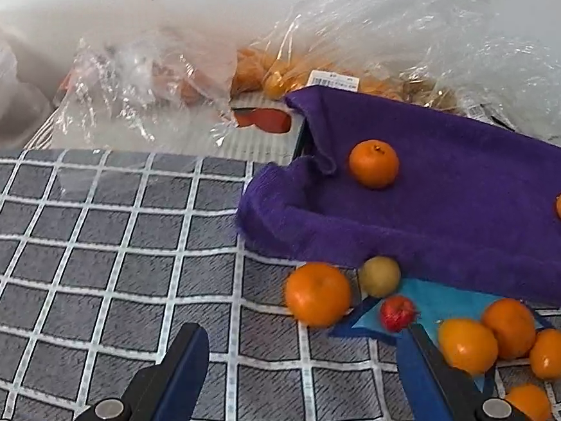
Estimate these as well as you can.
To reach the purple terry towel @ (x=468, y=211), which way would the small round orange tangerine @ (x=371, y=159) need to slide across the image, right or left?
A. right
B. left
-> A.
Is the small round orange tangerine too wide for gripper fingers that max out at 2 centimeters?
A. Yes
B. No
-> A.
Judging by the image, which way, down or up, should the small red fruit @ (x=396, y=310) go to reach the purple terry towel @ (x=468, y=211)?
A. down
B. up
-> B.
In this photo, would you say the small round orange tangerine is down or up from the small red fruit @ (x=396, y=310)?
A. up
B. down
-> A.
